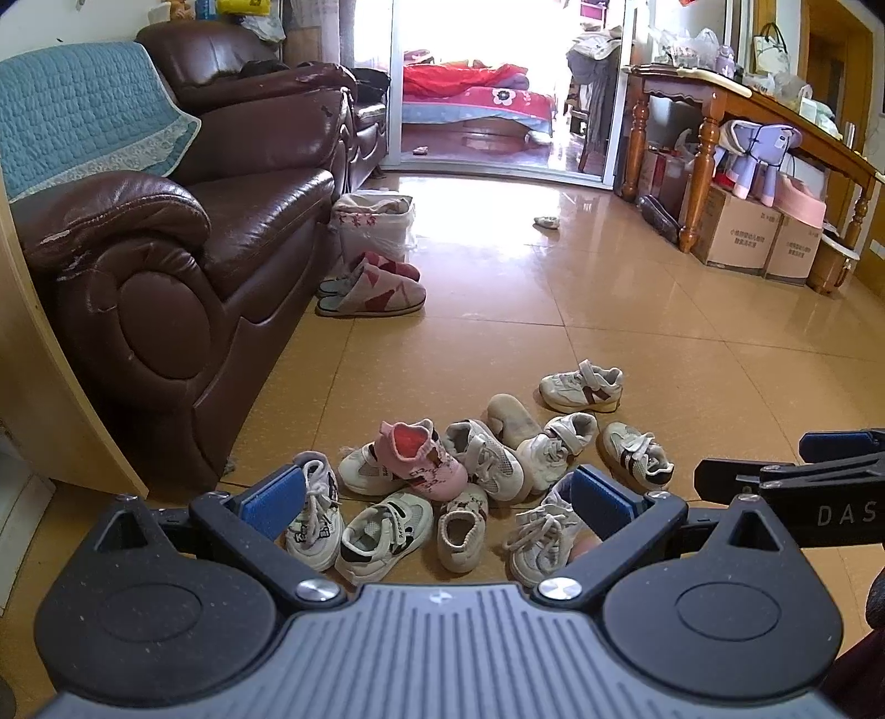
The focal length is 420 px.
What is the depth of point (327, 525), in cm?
48.9
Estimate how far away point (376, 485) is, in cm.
56.3
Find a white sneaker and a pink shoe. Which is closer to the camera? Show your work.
White sneaker: pixel (388, 530), depth ≈ 47.2 cm
Pink shoe: pixel (413, 453), depth ≈ 52.3 cm
Comparison: 47.2 < 52.3
Closer to the camera: white sneaker
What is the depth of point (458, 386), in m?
0.773
